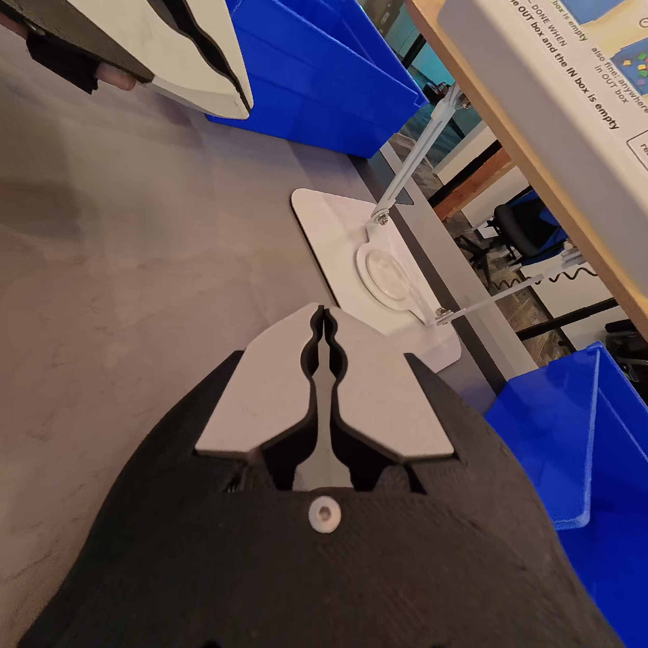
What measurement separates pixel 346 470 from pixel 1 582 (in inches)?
5.87

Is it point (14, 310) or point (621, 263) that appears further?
point (621, 263)

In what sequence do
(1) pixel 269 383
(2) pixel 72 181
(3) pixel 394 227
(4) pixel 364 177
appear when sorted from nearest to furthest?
(1) pixel 269 383 < (2) pixel 72 181 < (3) pixel 394 227 < (4) pixel 364 177

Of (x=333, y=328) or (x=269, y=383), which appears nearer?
(x=269, y=383)

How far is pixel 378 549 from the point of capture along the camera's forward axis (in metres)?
0.046

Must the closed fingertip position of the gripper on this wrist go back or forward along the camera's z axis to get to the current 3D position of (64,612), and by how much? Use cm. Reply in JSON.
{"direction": "back", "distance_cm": 10.3}

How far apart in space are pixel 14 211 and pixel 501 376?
18.42 inches

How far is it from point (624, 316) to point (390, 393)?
4.695m

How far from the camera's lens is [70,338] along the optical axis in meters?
0.128

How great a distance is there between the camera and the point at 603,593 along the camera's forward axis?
25.7 centimetres

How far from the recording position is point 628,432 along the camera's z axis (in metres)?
0.297

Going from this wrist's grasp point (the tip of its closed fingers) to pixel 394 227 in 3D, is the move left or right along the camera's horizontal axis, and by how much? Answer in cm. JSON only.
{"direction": "right", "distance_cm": 9.4}

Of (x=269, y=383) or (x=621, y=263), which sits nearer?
(x=269, y=383)

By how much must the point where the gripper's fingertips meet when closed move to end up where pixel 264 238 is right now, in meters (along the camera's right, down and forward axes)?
(-0.051, -0.064, 0.083)

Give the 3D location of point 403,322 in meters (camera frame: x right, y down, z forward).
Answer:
(0.082, -0.001, 0.281)

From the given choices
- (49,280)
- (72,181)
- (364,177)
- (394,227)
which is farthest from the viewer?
(364,177)

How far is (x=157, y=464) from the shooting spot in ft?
0.202

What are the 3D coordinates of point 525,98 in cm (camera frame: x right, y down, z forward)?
(11.1, -12.4, 14.9)

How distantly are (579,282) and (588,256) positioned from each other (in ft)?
14.490

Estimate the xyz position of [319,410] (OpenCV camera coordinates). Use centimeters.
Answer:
(-0.3, 5.9, 18.5)

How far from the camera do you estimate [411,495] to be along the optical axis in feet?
0.174

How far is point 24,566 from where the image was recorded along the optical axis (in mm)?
93

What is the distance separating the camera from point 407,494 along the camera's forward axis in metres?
0.053

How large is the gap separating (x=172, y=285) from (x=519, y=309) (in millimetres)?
3895

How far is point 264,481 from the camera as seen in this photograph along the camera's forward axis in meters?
0.058

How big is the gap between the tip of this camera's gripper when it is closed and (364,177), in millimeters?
328
